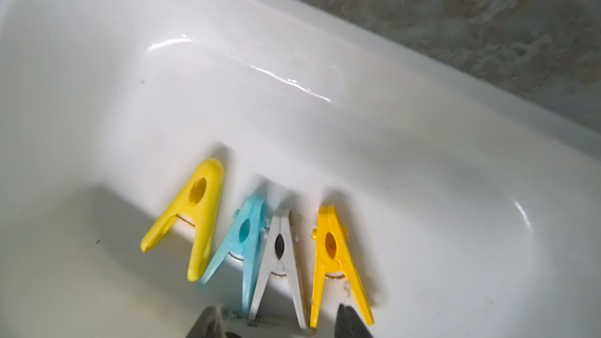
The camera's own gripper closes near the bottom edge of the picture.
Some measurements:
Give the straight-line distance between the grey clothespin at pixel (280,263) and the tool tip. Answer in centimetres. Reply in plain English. The fingertips are 6 cm from the grey clothespin at pixel (280,263).
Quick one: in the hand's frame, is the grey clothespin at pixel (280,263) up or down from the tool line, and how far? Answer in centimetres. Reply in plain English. The up/down offset of the grey clothespin at pixel (280,263) from the tool axis, in gripper coordinates, is 3 cm down.
